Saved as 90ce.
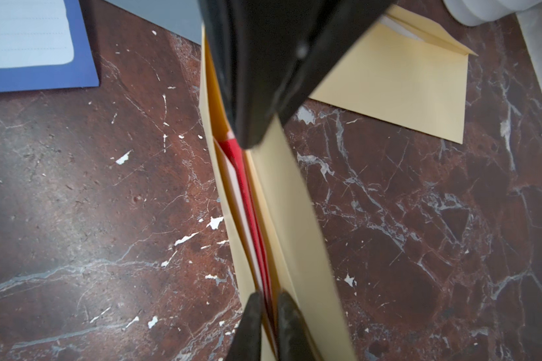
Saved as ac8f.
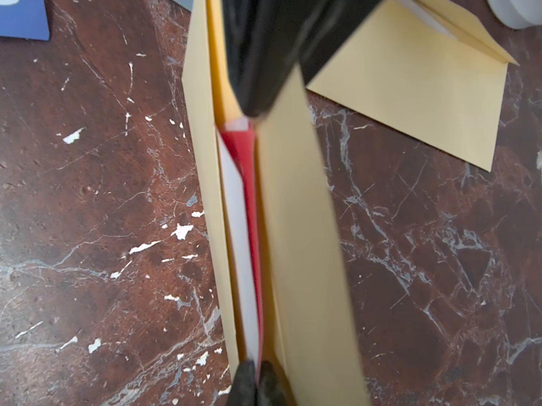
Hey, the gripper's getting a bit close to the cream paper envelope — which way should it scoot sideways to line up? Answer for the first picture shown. Right
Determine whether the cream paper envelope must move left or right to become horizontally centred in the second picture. Left
